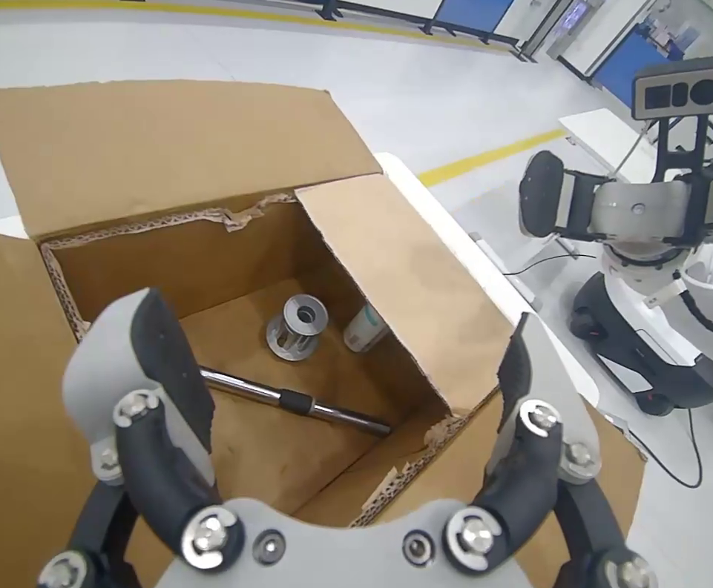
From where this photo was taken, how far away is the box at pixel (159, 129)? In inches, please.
10.5
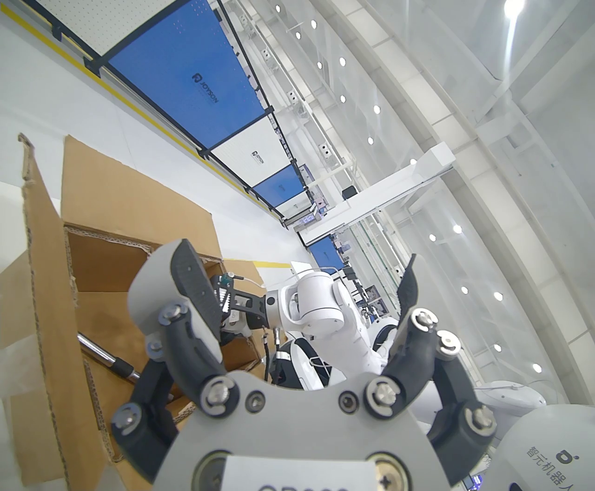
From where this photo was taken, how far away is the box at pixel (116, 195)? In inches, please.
11.7
